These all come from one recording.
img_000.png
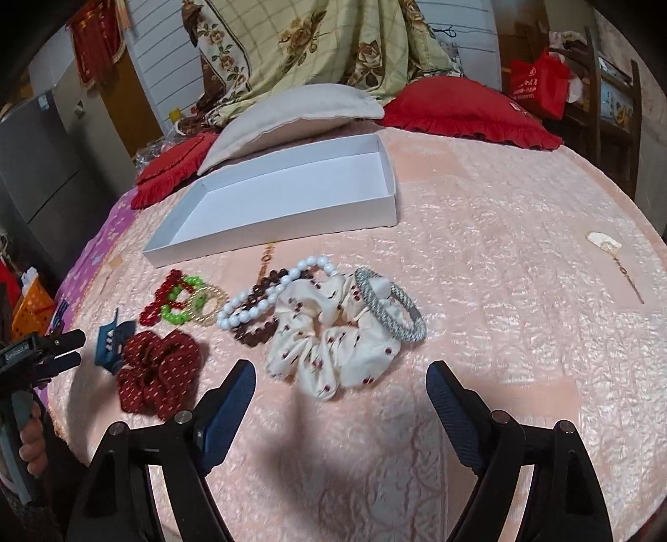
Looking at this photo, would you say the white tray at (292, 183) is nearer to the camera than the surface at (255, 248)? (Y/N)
N.
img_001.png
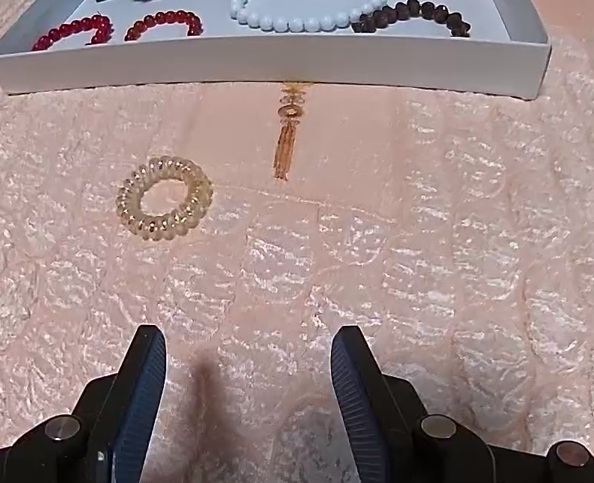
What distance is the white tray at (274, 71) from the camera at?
Approx. 22.6 cm.
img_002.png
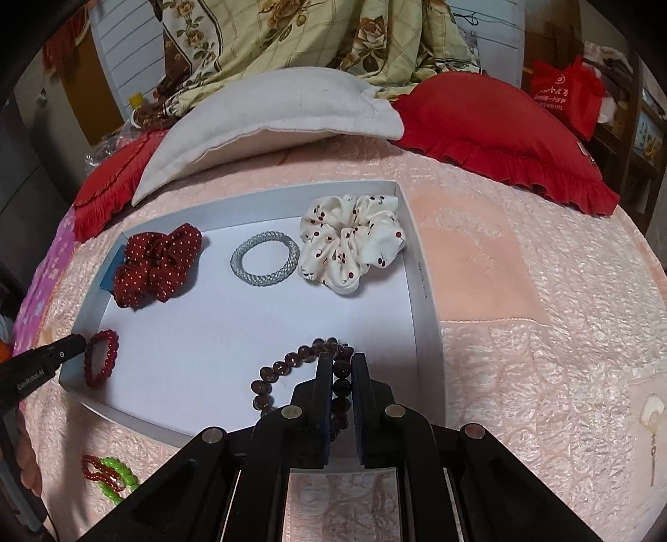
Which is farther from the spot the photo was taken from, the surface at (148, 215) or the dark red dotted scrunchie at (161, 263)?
The surface at (148, 215).
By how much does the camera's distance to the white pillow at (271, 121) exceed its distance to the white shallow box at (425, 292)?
Approx. 9.5 cm.
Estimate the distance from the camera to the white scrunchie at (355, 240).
Approx. 16.2 cm.
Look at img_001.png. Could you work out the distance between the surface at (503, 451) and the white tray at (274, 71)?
Approx. 20.2 cm.
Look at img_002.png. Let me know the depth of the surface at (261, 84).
Approx. 25.6 cm.
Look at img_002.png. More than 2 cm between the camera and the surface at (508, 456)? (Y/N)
Y.
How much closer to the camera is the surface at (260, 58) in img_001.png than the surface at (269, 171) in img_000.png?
17.1 cm.
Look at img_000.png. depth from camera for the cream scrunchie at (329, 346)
Approx. 14.1 cm.
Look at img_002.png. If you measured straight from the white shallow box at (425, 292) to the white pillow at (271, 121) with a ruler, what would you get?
Approx. 25.4 cm.
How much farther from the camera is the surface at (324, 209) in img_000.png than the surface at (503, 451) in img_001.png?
14.7 cm.
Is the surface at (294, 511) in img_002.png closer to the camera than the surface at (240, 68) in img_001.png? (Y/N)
Y.
